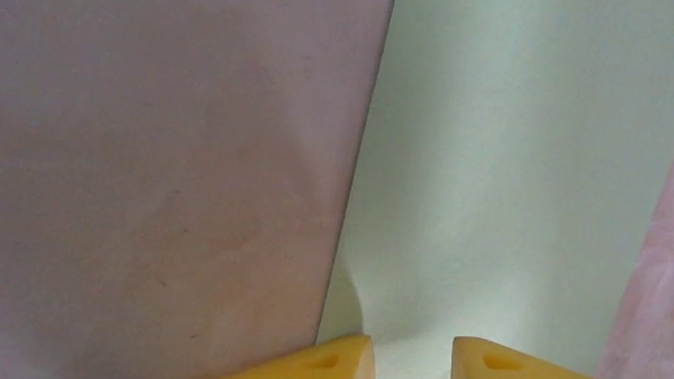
What do the fingertips have to move, sideways, up/down and forward/back, to reach the paper seen at (x=519, y=117)?
right: 2.0 cm; up: 3.9 cm; forward: 2.3 cm
